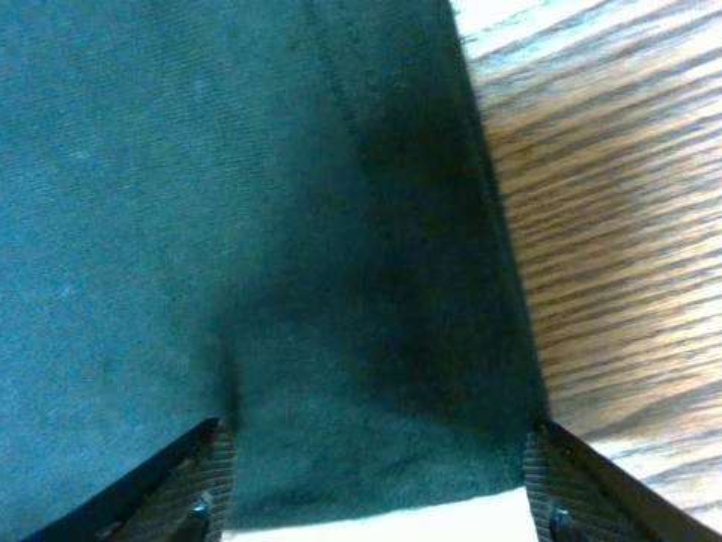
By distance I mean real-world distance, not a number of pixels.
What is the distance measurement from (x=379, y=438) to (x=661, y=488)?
59 millimetres

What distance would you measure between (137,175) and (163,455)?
0.049 meters

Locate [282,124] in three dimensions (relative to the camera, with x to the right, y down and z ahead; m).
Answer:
(-0.013, -0.025, 0.083)

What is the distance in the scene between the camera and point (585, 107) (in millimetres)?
77

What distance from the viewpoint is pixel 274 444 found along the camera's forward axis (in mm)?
103

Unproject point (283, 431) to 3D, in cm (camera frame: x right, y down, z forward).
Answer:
(-1.6, 3.3, 10.1)

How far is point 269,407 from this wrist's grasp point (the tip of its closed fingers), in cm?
2.3

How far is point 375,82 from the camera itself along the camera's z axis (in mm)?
79

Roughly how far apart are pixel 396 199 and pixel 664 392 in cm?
6.3

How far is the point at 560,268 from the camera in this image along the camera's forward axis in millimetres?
86

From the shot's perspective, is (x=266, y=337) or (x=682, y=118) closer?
(x=682, y=118)

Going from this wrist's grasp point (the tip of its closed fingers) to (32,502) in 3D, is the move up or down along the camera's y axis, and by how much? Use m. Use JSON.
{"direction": "down", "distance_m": 0.022}

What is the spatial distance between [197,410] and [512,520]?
7.2 centimetres

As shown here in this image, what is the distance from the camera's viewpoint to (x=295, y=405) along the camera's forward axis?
9.9 cm

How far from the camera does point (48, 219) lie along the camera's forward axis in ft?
0.314

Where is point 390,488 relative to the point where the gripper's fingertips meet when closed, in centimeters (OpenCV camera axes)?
(0.3, 1.1, 0.8)

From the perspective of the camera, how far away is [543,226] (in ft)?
0.277

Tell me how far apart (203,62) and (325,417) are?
69 millimetres

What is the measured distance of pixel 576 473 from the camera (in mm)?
71

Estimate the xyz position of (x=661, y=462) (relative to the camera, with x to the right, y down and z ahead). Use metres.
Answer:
(0.061, 0.039, 0.096)

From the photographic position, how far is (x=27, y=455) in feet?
0.381

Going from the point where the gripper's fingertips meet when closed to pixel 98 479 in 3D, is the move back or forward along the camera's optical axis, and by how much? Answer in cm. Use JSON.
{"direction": "forward", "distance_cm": 2.0}

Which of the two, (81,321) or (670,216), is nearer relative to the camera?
(670,216)

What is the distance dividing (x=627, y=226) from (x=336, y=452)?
0.071 meters
